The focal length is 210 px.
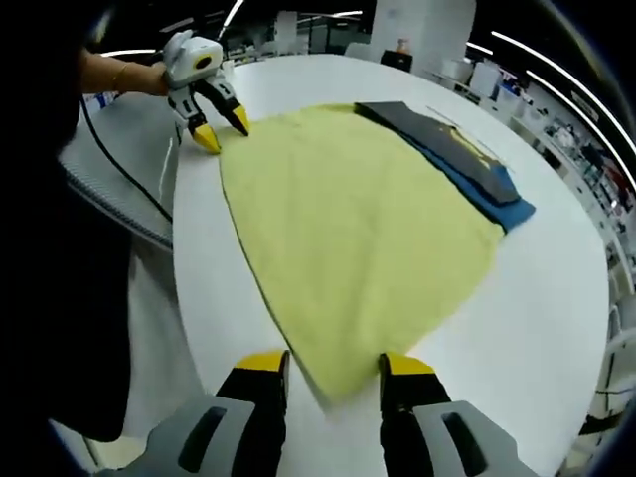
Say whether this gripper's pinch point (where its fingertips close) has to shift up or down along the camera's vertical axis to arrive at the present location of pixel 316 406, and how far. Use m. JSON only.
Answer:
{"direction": "down", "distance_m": 0.032}

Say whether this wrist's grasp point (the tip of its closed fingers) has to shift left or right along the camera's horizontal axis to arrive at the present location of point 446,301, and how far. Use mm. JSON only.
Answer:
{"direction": "right", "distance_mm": 75}

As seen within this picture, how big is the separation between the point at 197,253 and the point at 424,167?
26.3 cm

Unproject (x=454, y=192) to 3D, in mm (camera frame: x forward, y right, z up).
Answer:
(207, 145, 73)

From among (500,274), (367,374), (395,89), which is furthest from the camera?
(395,89)

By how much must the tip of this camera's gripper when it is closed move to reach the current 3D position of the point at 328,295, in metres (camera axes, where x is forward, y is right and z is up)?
(0.008, -0.012, 0.029)

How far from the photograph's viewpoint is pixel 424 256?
156mm

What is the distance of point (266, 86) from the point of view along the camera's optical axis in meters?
0.416

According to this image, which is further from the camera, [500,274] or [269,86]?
[269,86]

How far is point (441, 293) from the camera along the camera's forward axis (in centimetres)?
14.0

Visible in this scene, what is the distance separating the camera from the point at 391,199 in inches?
7.38

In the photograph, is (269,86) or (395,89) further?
(395,89)

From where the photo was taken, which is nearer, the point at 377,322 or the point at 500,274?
the point at 377,322

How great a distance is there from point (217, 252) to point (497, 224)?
283 mm

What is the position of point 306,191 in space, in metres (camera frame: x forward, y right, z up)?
(0.187, -0.021, 0.059)

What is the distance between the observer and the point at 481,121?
458mm

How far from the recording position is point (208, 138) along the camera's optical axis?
20.6 cm

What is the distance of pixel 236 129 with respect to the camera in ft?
0.854

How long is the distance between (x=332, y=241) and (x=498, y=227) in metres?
0.188

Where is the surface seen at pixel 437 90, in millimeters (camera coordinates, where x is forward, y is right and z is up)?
(626, 477, 727)

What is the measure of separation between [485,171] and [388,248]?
248mm

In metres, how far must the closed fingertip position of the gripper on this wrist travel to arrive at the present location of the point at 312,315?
0.028

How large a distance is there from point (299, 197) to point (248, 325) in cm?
11.6

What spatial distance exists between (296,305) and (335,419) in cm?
7.7

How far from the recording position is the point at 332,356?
4.55 inches

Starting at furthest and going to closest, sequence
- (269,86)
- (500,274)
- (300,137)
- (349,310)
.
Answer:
(269,86) → (300,137) → (500,274) → (349,310)

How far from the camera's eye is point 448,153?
251 millimetres
